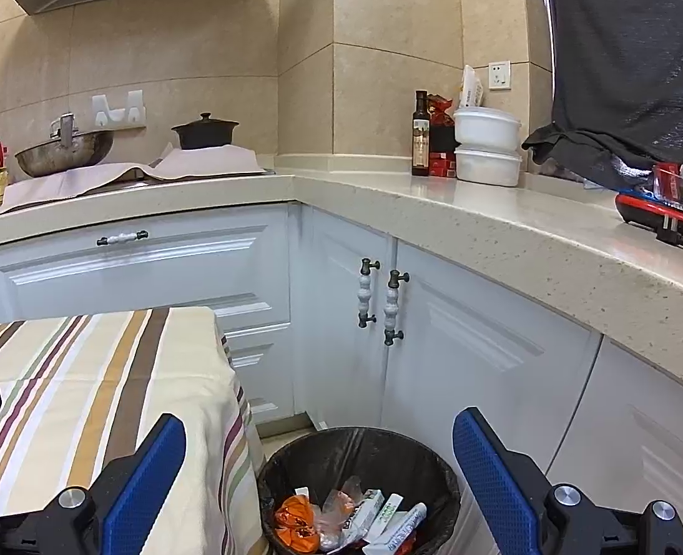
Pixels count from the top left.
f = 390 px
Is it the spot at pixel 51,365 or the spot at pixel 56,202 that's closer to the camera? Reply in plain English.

Between the spot at pixel 56,202 and the spot at pixel 51,365, the nearer to the camera turns out to be the spot at pixel 51,365.

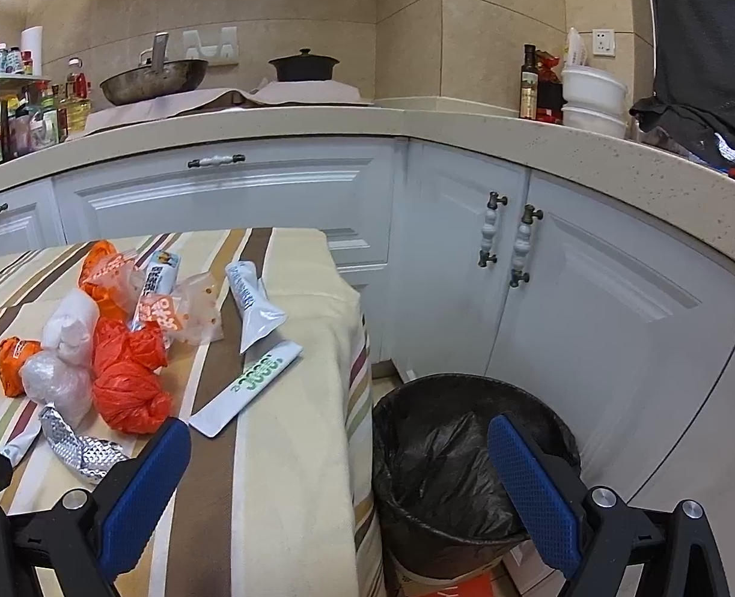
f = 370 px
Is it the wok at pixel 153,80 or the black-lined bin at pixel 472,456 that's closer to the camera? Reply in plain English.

Between the black-lined bin at pixel 472,456 and the wok at pixel 153,80, the nearer to the camera turns out to be the black-lined bin.

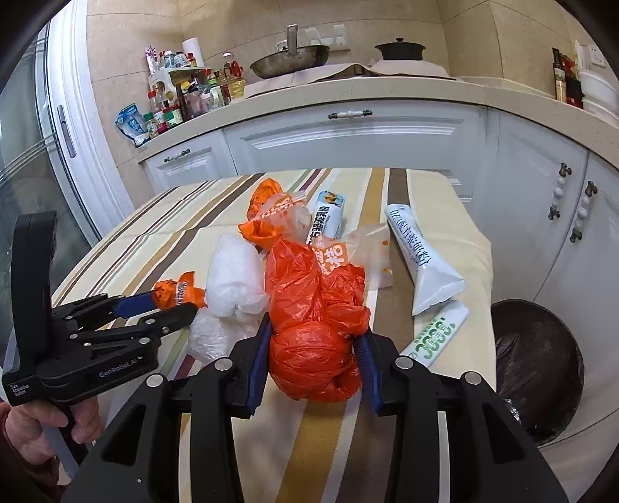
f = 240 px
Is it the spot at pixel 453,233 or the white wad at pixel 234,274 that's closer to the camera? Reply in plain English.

Between the white wad at pixel 234,274 and the spot at pixel 453,233, the nearer to the camera turns out to be the white wad at pixel 234,274.

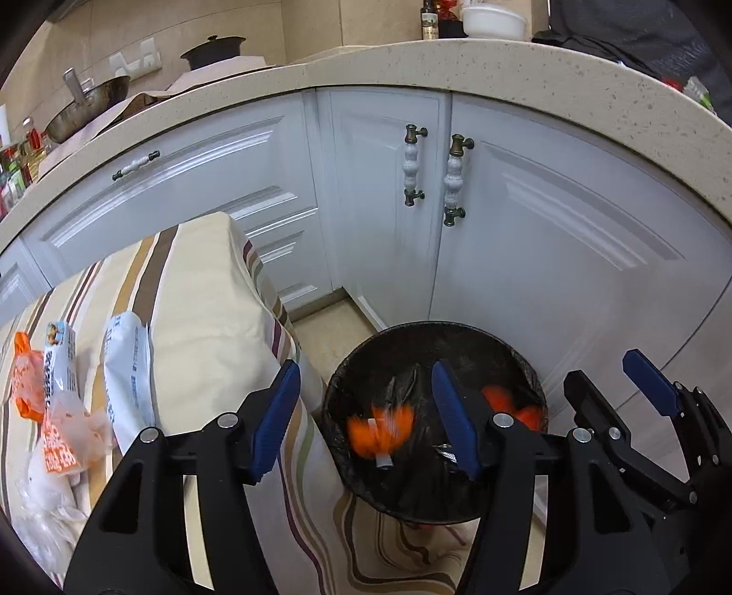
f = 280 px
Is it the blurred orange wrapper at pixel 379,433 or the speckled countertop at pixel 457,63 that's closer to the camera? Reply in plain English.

Between the speckled countertop at pixel 457,63 and the blurred orange wrapper at pixel 379,433, the nearer to the camera turns out to be the speckled countertop.

